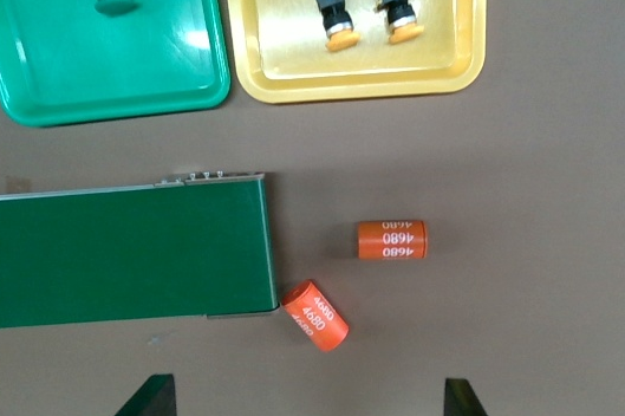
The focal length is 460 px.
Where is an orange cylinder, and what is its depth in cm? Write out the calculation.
Position in the image: (306, 304)
Edge pixels: (293, 288), (338, 344)
Apparent size = √((338 - 293)² + (344 - 288)²) = 72 px
True size ≈ 8.9 cm
Distance from the camera = focal length · true size / apparent size = 460 · 8.9 / 72 = 56.9 cm
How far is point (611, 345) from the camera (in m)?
0.616
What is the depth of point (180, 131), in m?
0.529
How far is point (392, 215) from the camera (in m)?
0.562
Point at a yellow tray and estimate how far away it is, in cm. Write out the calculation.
Position in the image: (285, 62)
Edge pixels: (230, 20), (484, 20)
Apparent size = 484 - 230 = 254 px
True size ≈ 26.5 cm
Distance from the camera = focal length · true size / apparent size = 460 · 26.5 / 254 = 48.0 cm
